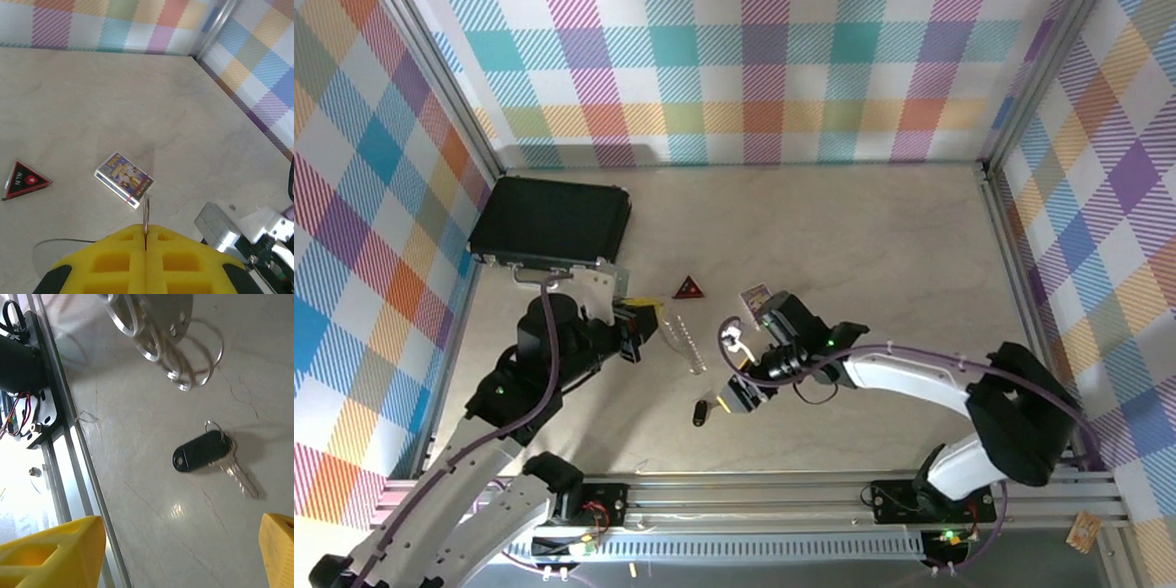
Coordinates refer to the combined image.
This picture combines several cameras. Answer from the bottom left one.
the key at [208, 453] left or right of hand	right
depth at the key at [208, 453] (millimeters)	185
